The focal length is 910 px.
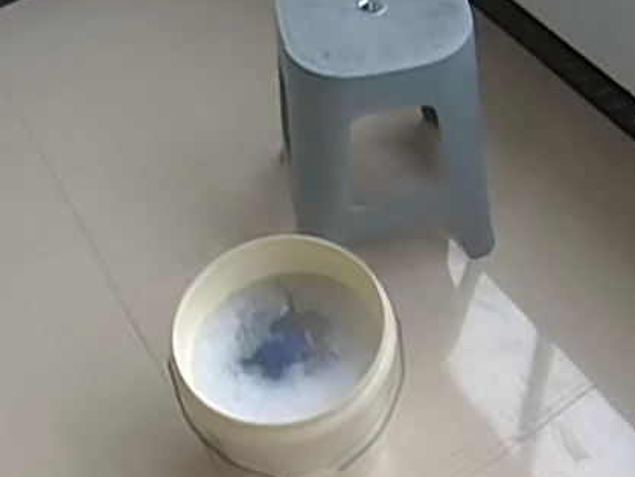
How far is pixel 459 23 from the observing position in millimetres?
1372

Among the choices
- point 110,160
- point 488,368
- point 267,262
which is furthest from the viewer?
point 110,160

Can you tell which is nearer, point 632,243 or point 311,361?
point 311,361

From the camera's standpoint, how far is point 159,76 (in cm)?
214.9

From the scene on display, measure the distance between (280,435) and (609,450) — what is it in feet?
1.772

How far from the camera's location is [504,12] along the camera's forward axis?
2.010 meters

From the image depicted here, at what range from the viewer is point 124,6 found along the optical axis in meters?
2.348

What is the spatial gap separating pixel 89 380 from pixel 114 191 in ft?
1.572

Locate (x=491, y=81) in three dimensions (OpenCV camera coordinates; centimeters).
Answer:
(36.4, -32.8, 186.5)

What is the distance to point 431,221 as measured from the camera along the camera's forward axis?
1.549m

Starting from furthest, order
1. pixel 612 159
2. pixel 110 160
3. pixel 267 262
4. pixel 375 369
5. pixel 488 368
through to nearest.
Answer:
pixel 110 160
pixel 612 159
pixel 488 368
pixel 267 262
pixel 375 369

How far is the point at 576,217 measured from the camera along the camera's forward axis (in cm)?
165.0

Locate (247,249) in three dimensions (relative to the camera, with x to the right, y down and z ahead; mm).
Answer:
(-104, 14, 1382)

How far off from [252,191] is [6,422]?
1.991ft

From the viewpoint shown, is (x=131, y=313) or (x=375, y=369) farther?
(x=131, y=313)

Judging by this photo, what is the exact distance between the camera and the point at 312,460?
129.1cm

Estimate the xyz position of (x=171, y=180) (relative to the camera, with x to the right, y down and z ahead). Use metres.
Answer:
(-0.300, -0.121, 1.892)

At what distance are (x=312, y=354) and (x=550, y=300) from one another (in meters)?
0.613

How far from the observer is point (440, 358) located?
1.526m

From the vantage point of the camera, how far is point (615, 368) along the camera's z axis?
1.656 m

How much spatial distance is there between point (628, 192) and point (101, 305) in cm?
98.1

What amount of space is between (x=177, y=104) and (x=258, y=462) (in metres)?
1.033

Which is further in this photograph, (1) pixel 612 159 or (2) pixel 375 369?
(1) pixel 612 159
